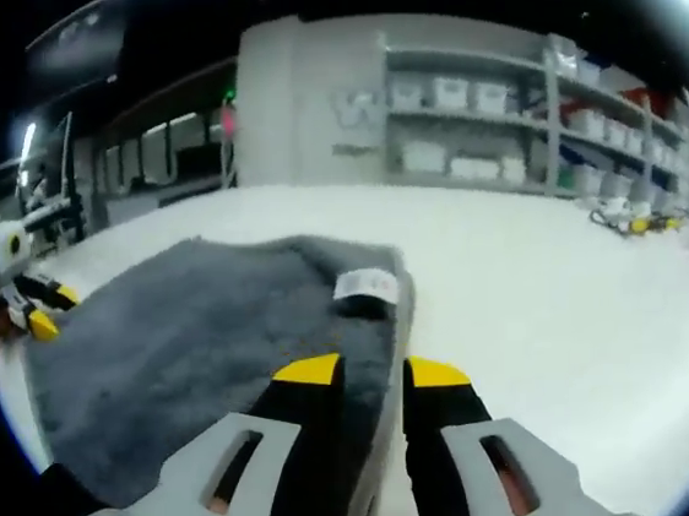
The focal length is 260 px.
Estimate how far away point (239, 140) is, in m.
2.460
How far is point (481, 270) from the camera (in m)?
0.290
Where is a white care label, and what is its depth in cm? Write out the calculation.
Location: (363, 282)
Edges: (336, 282), (398, 287)
Apparent size = √((398 − 336)² + (287 − 282)²) = 62 px
Real size ≈ 4.8 cm
Depth = focal length × real size / apparent size = 260 × 4.8 / 62 = 20.1 cm
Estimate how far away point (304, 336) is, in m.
0.169
